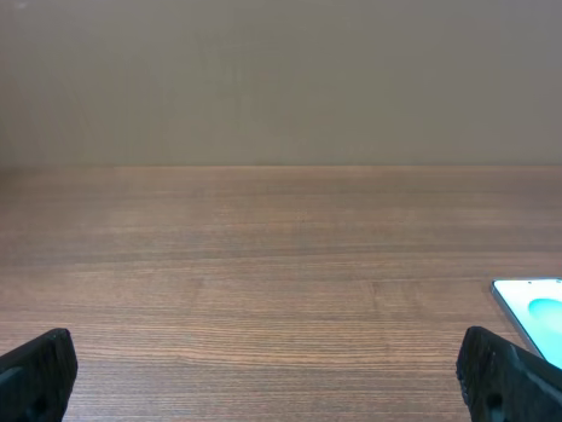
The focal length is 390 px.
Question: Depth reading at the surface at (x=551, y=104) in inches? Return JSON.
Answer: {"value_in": 22.9}

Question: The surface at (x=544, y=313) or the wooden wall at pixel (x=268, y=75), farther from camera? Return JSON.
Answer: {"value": "wooden wall at pixel (x=268, y=75)"}

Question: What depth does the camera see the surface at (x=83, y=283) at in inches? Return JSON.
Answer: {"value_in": 15.2}

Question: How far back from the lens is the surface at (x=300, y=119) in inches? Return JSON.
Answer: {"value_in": 23.7}

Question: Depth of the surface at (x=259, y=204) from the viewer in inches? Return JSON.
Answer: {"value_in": 20.6}

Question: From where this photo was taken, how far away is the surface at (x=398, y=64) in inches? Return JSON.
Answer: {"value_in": 22.0}

